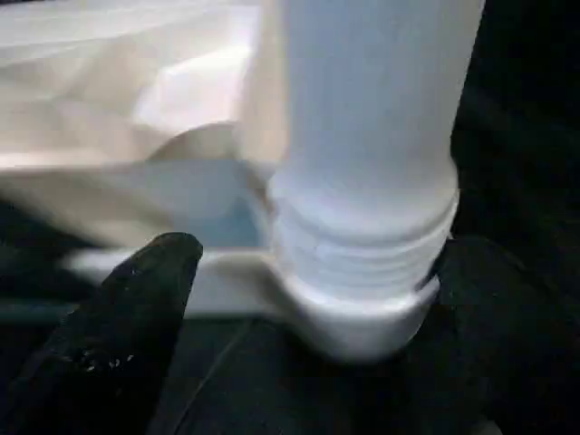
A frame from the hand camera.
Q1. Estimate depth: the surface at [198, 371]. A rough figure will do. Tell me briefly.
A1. Estimated at 14 centimetres.

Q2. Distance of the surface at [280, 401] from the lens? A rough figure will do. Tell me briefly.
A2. Maybe 12 centimetres.

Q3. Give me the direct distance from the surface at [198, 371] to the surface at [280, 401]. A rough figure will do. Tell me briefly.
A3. Just about 4 centimetres.

